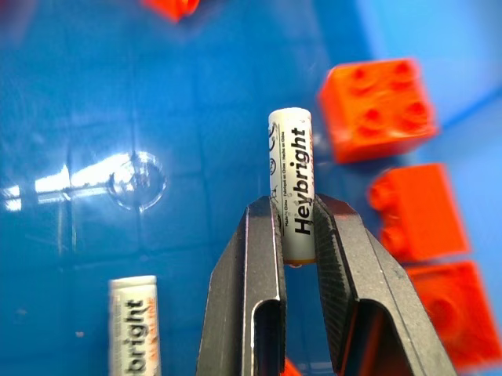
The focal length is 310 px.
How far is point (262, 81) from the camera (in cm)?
13.1
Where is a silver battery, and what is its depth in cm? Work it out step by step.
Location: (290, 187)
Edges: (289, 108), (294, 265)
Size in the image = √((294 − 289)² + (265 − 108)²) = 157 px
Actual size ≈ 5.0 cm
Distance from the camera = focal length × actual size ÷ size in the image = 310 × 5.0 ÷ 157 = 9.9 cm
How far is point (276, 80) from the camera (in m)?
0.131
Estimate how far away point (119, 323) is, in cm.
9.4
